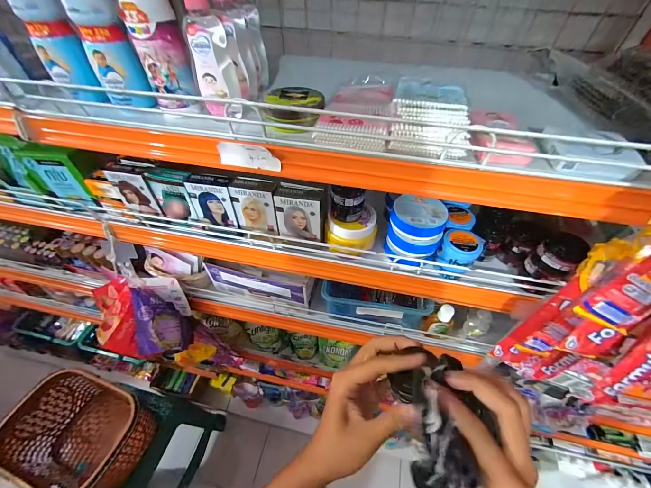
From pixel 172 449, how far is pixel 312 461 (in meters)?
1.019

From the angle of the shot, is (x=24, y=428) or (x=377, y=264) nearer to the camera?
(x=377, y=264)

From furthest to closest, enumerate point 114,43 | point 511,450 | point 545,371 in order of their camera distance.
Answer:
point 545,371
point 114,43
point 511,450

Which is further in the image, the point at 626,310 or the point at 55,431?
the point at 55,431

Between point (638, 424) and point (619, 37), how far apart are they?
0.794m

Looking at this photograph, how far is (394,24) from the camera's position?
519mm

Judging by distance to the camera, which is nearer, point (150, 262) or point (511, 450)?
point (511, 450)

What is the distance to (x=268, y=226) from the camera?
44.3 centimetres

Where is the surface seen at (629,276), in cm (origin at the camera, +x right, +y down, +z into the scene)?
(27.7, 3.0, 25.0)

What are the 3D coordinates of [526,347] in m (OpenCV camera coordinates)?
(0.279, 0.144, 0.381)

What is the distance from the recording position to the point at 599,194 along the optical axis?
0.906 ft

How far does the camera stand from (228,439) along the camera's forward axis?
1234 millimetres

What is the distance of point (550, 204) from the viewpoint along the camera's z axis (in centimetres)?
30.1

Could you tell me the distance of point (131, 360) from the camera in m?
1.057

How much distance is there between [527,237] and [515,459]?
32.8 cm

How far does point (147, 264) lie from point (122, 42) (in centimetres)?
44.1

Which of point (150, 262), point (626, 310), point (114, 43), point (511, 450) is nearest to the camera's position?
point (511, 450)

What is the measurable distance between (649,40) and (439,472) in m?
0.694

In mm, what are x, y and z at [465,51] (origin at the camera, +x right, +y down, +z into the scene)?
(275, -377, 539)

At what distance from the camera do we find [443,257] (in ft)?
1.350

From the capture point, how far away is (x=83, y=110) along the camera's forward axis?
13.29 inches

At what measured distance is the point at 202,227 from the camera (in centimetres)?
47.7

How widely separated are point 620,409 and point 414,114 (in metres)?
0.805
